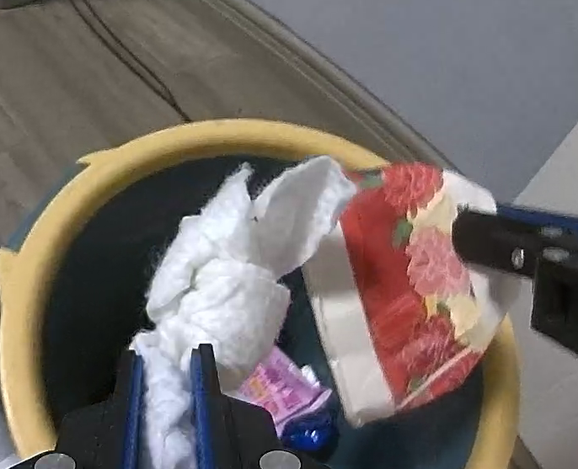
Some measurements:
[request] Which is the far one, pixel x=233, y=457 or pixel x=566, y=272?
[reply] pixel x=566, y=272
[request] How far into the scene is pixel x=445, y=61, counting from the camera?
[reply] 57.4 cm
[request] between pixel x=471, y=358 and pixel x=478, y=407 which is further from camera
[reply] pixel x=478, y=407
